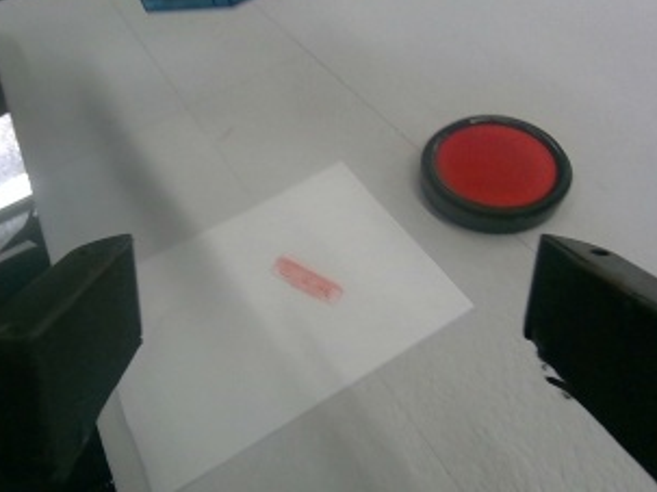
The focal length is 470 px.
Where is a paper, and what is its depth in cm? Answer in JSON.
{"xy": [285, 302], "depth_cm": 21.3}
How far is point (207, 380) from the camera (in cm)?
19.6
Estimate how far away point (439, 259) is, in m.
0.215
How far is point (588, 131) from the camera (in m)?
0.248
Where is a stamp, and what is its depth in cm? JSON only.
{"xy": [298, 276], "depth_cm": 22.0}
